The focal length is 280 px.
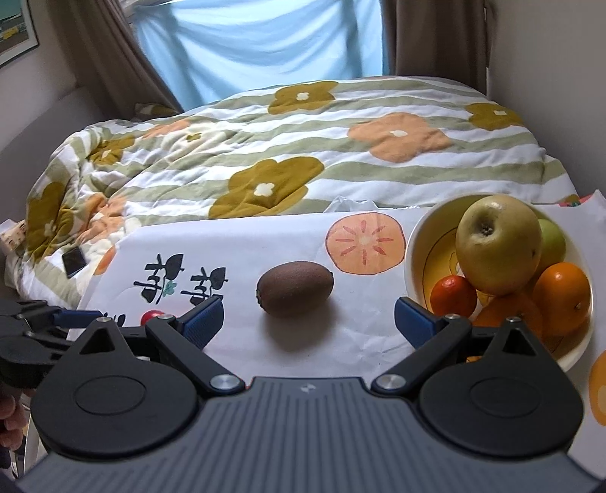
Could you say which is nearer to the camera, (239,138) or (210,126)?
(239,138)

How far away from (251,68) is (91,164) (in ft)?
3.12

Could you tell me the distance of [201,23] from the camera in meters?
1.11

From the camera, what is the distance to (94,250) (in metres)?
0.67

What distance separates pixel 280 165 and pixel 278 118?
33.0 centimetres

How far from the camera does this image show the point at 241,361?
22.2cm

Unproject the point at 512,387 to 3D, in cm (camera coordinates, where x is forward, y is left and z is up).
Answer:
(4.6, -4.8, -3.6)

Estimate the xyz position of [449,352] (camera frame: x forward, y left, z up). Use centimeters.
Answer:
(7.0, -4.2, -3.4)

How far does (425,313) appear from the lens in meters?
0.10

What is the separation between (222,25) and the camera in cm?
112.9

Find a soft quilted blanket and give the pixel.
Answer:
(303,151)

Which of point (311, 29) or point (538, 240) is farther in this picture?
point (311, 29)

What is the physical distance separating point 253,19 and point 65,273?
1.39 metres

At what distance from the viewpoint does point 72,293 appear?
54.5 centimetres

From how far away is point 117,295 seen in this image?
0.953ft

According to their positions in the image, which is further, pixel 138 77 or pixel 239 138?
pixel 138 77

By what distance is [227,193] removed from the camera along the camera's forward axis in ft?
2.38

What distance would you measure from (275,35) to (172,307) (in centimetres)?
143.7
